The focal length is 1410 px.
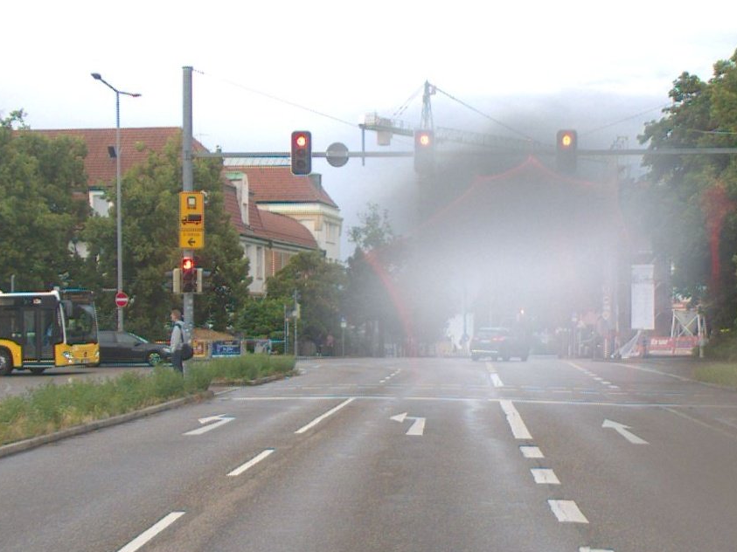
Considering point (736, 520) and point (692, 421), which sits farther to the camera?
point (692, 421)

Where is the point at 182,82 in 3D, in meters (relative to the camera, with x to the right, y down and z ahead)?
(-4.70, -4.66, 35.85)

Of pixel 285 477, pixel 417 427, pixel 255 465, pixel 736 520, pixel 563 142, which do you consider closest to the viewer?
pixel 736 520

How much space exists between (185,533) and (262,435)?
31.3ft

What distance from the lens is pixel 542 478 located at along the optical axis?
14451 mm

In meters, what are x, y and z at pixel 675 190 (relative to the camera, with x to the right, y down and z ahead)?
(14.59, -3.85, 67.30)

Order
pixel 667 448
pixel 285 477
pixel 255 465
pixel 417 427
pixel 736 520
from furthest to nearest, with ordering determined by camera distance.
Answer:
pixel 417 427 > pixel 667 448 > pixel 255 465 > pixel 285 477 > pixel 736 520

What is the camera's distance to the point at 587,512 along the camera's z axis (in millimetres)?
11846

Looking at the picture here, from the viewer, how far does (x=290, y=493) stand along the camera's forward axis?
1295 cm

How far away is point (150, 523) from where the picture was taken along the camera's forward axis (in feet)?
35.5

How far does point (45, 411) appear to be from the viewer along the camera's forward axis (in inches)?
830

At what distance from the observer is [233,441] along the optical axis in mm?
19193

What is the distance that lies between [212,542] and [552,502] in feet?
13.1

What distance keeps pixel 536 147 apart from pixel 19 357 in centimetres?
2407

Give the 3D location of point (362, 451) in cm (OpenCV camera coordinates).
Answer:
(-8, 207, 1732)

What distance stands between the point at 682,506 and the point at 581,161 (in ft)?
76.2

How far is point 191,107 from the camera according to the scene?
3609 centimetres

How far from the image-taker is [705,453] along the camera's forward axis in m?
18.2

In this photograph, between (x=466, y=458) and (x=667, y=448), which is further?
(x=667, y=448)

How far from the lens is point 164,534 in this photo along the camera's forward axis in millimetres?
10303

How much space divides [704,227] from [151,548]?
190 feet

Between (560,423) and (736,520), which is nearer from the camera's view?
(736,520)

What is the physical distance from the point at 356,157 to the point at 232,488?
75.4ft
